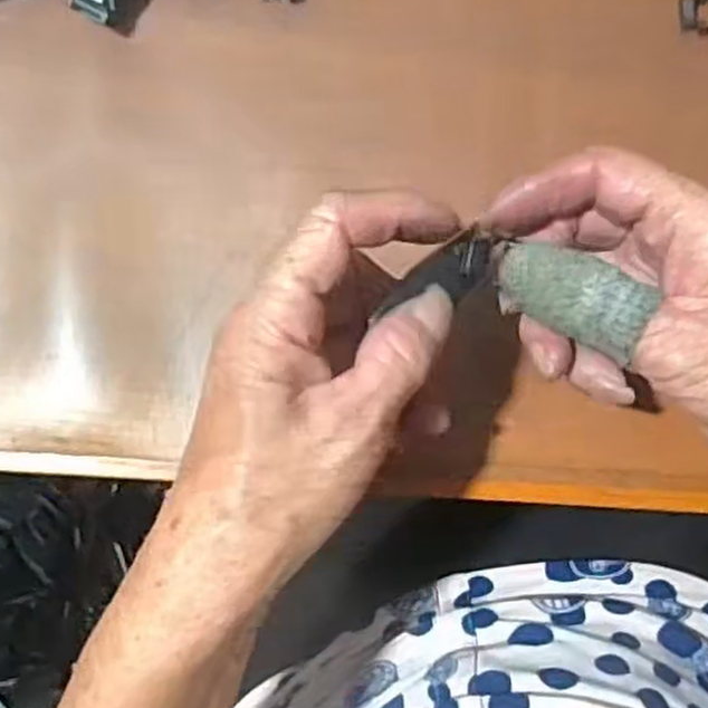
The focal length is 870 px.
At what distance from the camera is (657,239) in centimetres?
26.1

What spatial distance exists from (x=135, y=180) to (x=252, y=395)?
0.15m

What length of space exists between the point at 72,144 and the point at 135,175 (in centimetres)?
2.8

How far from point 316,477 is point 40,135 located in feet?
0.68

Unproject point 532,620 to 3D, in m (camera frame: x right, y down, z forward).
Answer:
(0.088, 0.130, 0.404)

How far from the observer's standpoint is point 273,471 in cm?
24.0

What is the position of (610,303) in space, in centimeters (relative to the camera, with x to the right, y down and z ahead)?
(7.7, -1.4, 25.3)

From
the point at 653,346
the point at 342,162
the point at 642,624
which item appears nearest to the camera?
the point at 653,346

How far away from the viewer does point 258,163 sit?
364 millimetres

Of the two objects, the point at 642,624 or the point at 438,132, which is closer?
the point at 438,132

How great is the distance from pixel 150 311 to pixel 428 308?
0.13 m

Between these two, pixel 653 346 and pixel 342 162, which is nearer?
pixel 653 346

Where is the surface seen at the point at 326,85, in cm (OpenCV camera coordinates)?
(-0.9, -10.6, 36.6)

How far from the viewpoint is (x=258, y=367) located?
247 millimetres

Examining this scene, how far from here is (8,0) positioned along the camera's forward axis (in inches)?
14.62

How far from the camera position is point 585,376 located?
0.29 m

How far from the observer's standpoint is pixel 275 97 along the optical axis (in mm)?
367

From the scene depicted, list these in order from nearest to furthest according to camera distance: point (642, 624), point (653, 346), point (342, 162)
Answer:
point (653, 346) < point (342, 162) < point (642, 624)

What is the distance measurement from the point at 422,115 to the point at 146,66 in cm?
11.1

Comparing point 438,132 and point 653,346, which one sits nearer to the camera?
point 653,346

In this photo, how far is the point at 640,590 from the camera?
0.42 m

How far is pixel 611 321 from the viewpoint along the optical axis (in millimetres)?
254

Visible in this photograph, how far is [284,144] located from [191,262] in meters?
0.06
